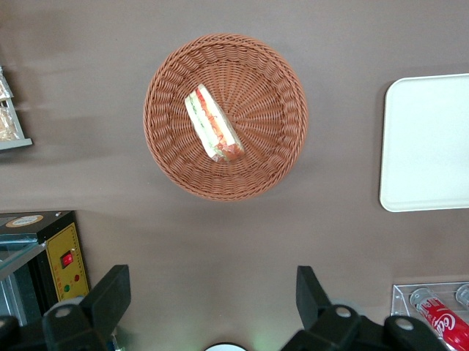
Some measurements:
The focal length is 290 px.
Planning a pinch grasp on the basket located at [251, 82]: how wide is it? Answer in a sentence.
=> I'd estimate 11.4 inches.
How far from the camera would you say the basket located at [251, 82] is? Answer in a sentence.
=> It's about 20.7 inches away.
